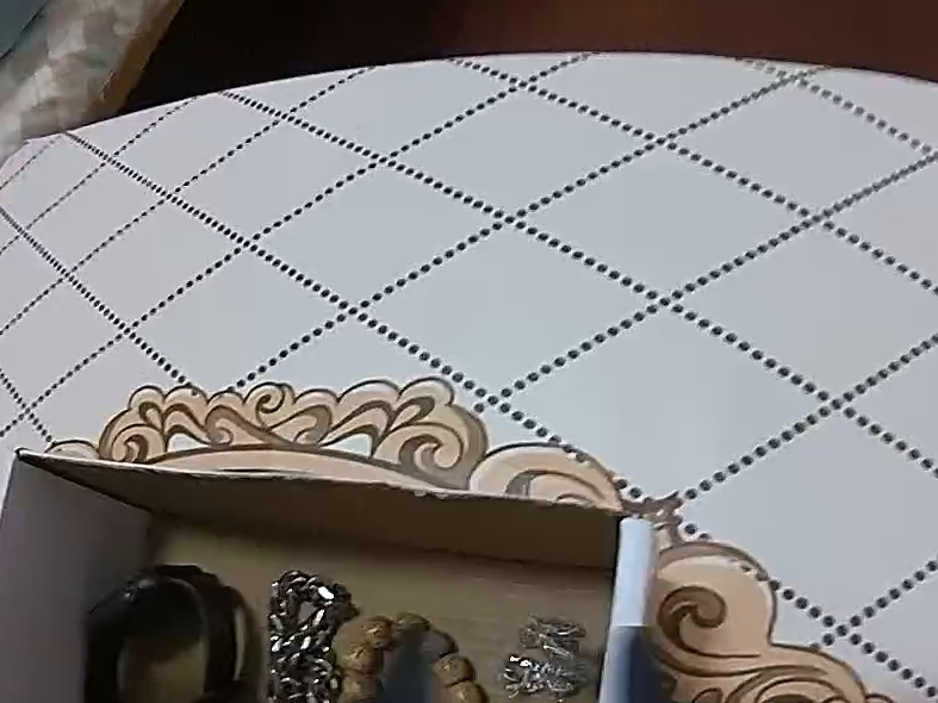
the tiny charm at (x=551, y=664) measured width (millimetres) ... 21
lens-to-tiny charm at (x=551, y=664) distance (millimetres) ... 201
